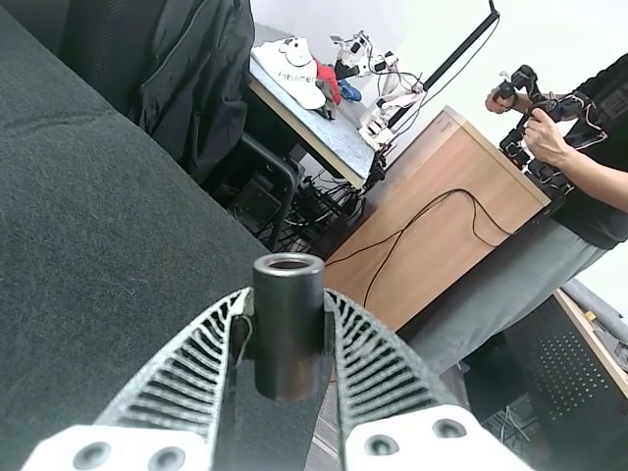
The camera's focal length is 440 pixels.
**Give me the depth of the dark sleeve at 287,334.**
About 4.9 in

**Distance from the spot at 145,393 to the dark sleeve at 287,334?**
About 1.7 in

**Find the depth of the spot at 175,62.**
About 29.9 in

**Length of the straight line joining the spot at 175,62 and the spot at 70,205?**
About 21.7 in

